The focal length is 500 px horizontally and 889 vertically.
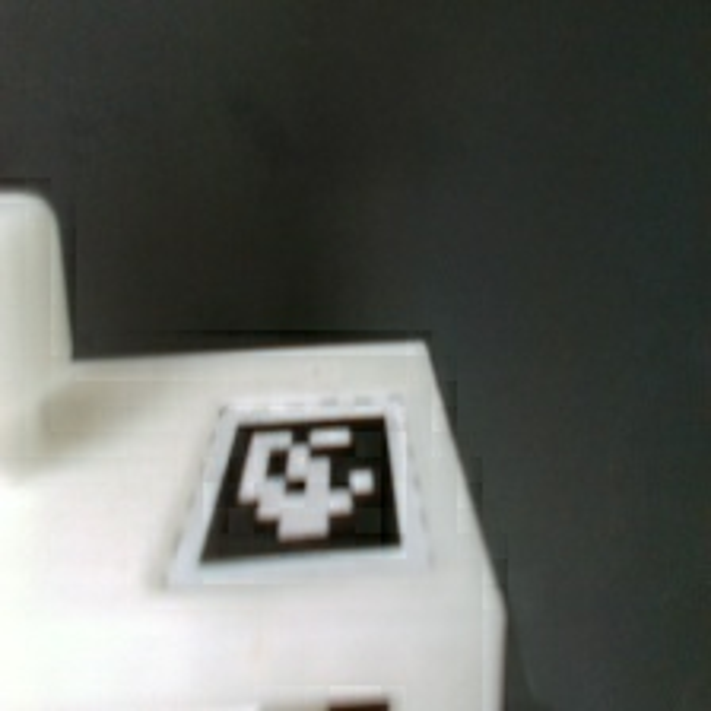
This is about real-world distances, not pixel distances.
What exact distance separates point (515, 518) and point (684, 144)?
7.1 cm

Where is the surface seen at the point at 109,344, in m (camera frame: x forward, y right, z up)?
(0.129, -0.064, 0.001)

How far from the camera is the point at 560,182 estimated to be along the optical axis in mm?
130

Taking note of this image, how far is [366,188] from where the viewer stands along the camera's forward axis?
0.126 metres

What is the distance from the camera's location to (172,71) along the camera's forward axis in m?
0.118

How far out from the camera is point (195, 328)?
130mm

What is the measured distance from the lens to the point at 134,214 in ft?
0.405

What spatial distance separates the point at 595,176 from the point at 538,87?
0.021 metres

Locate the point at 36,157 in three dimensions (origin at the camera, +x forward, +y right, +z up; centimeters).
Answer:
(12.0, -7.7, 2.6)

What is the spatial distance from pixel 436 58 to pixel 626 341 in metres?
0.070

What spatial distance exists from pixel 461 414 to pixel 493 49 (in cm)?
5.4

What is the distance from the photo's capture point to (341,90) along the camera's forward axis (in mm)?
122

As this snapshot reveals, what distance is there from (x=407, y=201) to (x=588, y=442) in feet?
0.219

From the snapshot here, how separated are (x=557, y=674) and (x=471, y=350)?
0.069 metres

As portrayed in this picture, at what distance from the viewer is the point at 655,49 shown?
12.5 cm

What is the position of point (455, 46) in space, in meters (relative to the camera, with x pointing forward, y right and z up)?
(0.122, 0.023, 0.041)

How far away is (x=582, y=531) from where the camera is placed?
0.149 meters

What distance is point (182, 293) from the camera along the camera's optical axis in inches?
5.04
